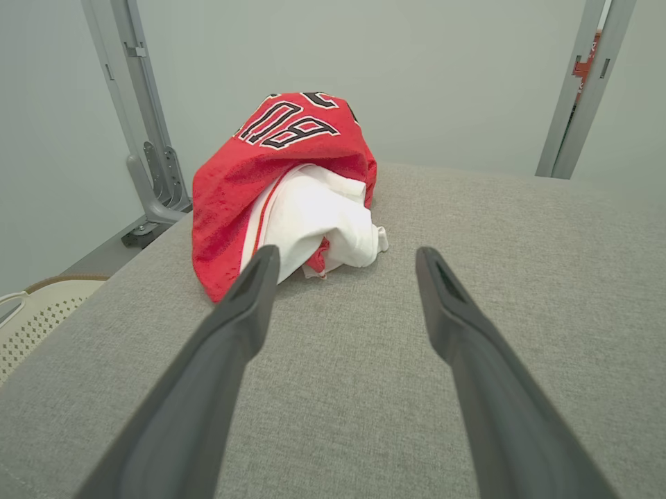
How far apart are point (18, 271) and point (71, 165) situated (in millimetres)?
238

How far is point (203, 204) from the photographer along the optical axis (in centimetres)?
26.8

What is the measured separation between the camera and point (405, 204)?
37.6 centimetres

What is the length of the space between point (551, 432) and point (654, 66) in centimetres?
83.4

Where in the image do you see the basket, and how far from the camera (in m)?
(12, 333), 0.560 m

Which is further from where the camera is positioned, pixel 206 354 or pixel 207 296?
pixel 207 296

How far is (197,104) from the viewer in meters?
0.861

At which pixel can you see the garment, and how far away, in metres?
(288, 187), 0.281 metres

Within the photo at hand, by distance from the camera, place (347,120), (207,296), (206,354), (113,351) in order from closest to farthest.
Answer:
(206,354) → (113,351) → (207,296) → (347,120)

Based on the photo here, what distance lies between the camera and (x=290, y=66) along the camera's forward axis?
74.8 centimetres

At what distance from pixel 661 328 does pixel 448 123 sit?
596mm

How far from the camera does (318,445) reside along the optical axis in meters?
0.188

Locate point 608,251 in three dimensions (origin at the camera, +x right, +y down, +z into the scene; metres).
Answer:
(0.248, 0.002, 0.296)

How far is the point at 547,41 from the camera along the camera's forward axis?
0.596m

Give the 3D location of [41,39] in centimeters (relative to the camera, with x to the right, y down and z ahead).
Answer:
(-56.2, -40.6, 61.5)

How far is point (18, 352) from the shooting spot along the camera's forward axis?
56.6 centimetres

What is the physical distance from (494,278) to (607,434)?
0.407 ft

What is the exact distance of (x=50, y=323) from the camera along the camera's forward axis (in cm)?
62.3

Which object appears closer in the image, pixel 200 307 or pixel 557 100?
pixel 200 307
